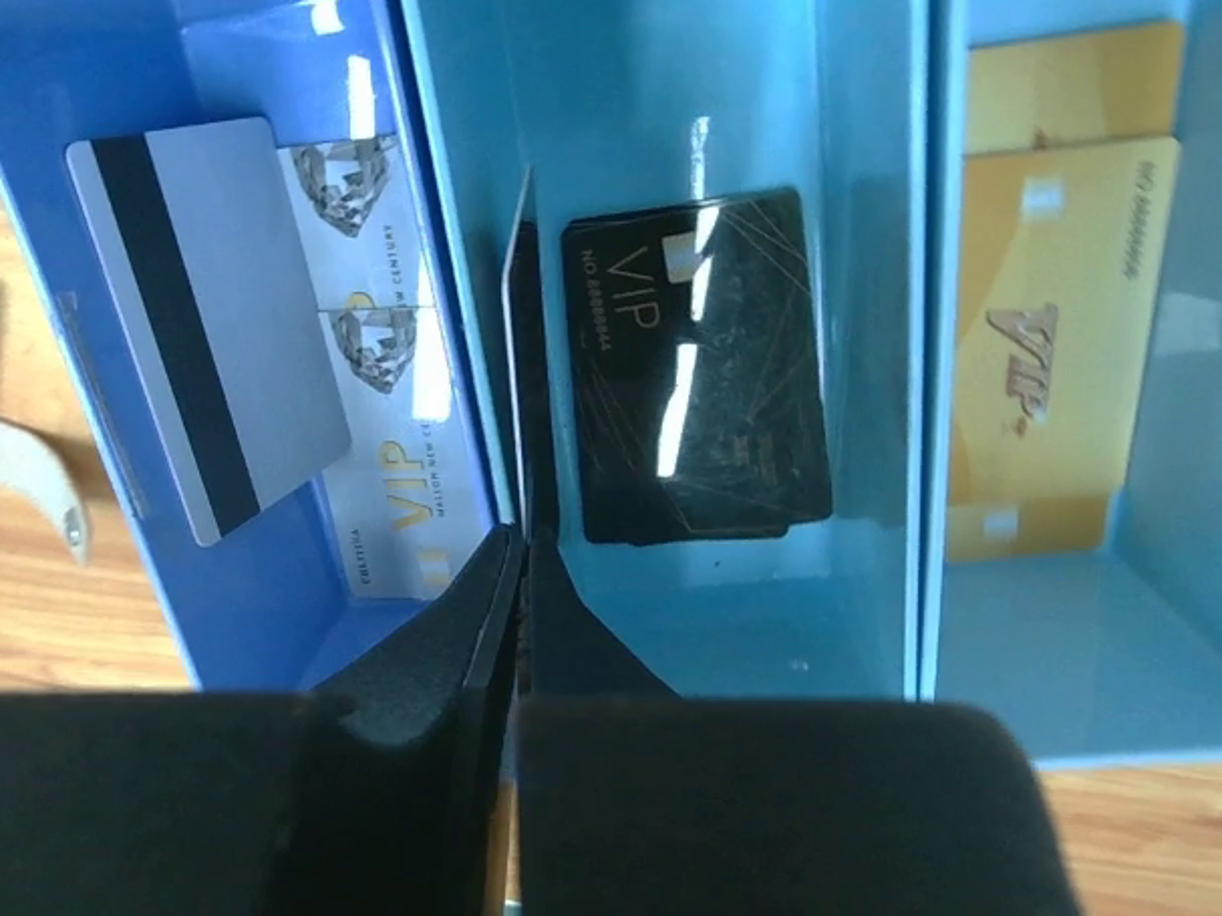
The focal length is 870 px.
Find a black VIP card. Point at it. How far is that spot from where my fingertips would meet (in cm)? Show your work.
Where the fingertips would meet: at (520, 542), depth ≈ 14.9 cm
Black VIP card: at (685, 276), depth ≈ 20.1 cm
Forward = object depth − fingertip depth = 20.1 − 14.9 = 5.2 cm
Right of the fingertips ≈ 3.6 cm
Down from the fingertips ≈ -5.5 cm
Total distance = √(forward² + right² + down²) = √(5.2² + 3.6² + (-5.5)²) = 8.4 cm
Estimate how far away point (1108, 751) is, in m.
0.17
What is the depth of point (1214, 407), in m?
0.17
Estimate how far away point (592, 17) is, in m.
0.19
